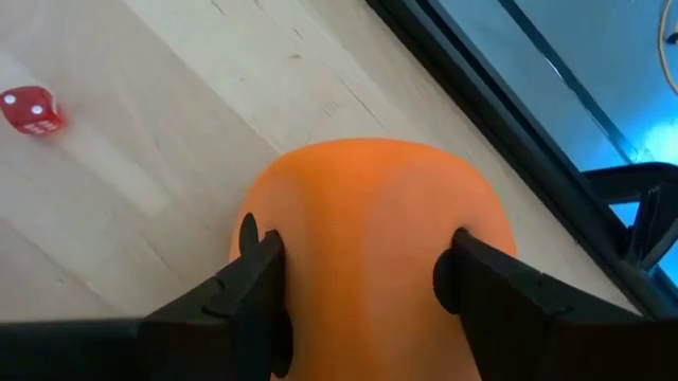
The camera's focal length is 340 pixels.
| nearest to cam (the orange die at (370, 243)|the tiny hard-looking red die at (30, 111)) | The orange die |
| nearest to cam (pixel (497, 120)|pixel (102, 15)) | Pixel (102, 15) |
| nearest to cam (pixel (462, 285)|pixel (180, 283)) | Pixel (462, 285) |
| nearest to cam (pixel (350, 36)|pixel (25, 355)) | Pixel (25, 355) |
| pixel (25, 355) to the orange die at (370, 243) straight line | 2.5 in |
